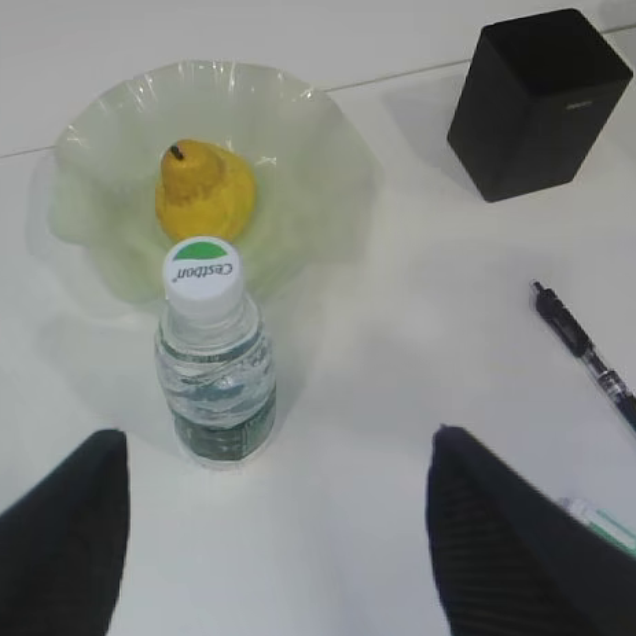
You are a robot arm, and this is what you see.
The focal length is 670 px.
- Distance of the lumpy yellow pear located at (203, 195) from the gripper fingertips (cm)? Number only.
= 32.9
